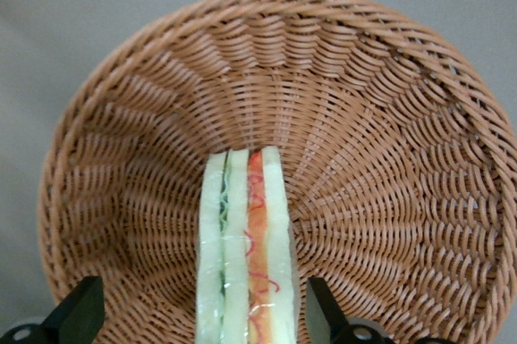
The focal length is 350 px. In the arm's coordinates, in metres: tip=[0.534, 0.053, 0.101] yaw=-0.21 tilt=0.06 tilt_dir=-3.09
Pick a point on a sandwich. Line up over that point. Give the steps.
Sandwich: pixel (243, 265)
Going straight down, the gripper lands at: (212, 261)
Gap right in the image ~ 0.016 m
Gap up in the image ~ -0.001 m
Image right, in the arm's axes = (cos(yaw), sin(yaw)) = (cos(-0.21), sin(-0.21)) = (0.978, -0.208)
Image up, in the arm's axes = (-sin(yaw), cos(yaw)) = (0.208, 0.978)
Move = gap right * image right + gap up * image up = 0.016 * (0.978, -0.208) + (-0.001) * (0.208, 0.978) = (0.015, -0.004) m
Target = tip + move = (0.534, 0.053) + (0.015, -0.004) = (0.549, 0.049) m
Distance to move = sqrt(0.015**2 + (-0.004)**2) = 0.016 m
Lined up before moving (within 0.02 m)? 0.016 < 0.02, so yes
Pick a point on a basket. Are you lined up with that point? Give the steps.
Basket: pixel (374, 131)
Going straight down, the gripper lands at: (212, 261)
Gap right in the image ~ 0.103 m
Gap up in the image ~ 0.065 m
Image right, in the arm's axes = (cos(yaw), sin(yaw)) = (cos(-0.21), sin(-0.21)) = (0.978, -0.208)
Image up, in the arm's axes = (-sin(yaw), cos(yaw)) = (0.208, 0.978)
Move = gap right * image right + gap up * image up = 0.103 * (0.978, -0.208) + 0.065 * (0.208, 0.978) = (0.114, 0.042) m
Target = tip + move = (0.534, 0.053) + (0.114, 0.042) = (0.648, 0.095) m
Distance to move = sqrt(0.114**2 + 0.042**2) = 0.121 m
Lined up (within 0.02 m)? 0.121 >= 0.02, so no
